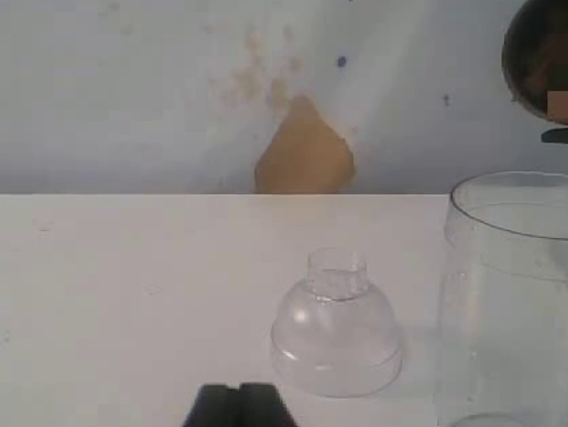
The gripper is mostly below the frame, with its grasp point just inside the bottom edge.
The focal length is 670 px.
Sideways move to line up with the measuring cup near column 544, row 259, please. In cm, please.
right 11.1
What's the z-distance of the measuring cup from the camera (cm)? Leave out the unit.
23.8
